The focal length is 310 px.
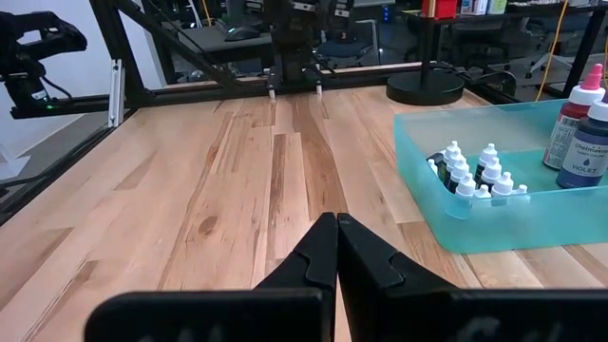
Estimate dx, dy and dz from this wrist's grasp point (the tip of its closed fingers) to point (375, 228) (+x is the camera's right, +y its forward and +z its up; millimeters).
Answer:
(57, 201, -38)

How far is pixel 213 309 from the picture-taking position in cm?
3.5

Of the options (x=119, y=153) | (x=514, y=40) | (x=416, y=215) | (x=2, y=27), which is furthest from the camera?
(x=514, y=40)

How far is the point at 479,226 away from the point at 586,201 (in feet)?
0.285

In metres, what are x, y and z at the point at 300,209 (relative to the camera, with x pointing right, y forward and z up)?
(-0.009, 0.348, -0.042)

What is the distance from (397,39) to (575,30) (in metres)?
1.708

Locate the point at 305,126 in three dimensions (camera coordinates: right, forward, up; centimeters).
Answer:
(-0.5, 55.0, 8.0)

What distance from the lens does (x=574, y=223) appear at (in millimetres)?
258

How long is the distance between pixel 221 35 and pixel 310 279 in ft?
4.202

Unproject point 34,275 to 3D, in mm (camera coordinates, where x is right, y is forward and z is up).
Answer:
(-259, 290, -98)

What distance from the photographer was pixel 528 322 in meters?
0.036

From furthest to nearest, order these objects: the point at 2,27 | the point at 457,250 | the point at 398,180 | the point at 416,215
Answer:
the point at 2,27
the point at 398,180
the point at 416,215
the point at 457,250

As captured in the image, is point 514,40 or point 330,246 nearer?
point 330,246

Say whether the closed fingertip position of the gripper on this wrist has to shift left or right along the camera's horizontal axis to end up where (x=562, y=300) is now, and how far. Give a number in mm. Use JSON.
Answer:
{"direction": "right", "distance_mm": 19}

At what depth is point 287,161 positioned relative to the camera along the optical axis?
0.445 m

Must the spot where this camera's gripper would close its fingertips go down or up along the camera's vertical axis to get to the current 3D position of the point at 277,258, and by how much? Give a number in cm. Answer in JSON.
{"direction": "down", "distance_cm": 6.2}

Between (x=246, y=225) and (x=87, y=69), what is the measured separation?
2.511 m

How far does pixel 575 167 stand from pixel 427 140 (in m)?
0.154

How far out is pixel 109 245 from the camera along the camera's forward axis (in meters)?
0.319

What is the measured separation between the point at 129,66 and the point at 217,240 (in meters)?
0.559

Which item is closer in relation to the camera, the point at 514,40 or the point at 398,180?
the point at 398,180

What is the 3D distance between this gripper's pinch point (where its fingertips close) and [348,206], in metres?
0.238

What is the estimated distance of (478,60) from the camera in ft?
10.901

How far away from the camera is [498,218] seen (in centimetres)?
25.2

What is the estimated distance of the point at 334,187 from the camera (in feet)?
1.240

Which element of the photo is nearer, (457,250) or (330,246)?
(330,246)

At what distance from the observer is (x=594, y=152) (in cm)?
30.7
